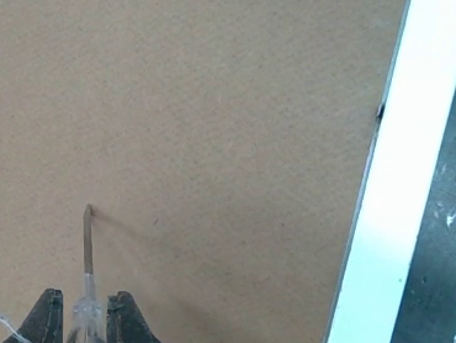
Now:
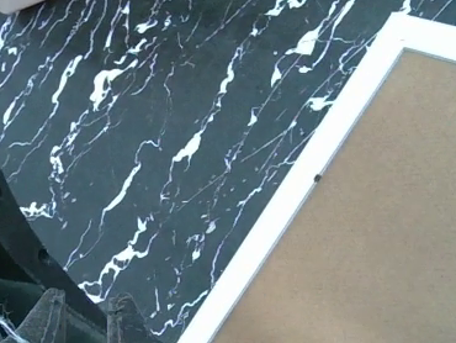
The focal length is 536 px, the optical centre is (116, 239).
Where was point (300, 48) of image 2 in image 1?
out of view
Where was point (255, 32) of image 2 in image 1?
out of view
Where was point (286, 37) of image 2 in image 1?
out of view
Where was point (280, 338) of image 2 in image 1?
out of view
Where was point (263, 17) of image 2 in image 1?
out of view
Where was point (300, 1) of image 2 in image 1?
out of view
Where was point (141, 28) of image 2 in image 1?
out of view
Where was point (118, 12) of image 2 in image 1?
out of view
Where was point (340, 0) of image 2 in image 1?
out of view
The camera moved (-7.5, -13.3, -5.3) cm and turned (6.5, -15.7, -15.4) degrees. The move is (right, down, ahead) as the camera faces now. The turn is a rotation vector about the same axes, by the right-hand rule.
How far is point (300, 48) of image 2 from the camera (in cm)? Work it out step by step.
Match in image 1: out of view, so can't triangulate
Estimated depth ≈ 37.1 cm
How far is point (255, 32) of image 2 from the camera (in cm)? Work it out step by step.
Match in image 1: out of view, so can't triangulate
Estimated depth ≈ 39.8 cm
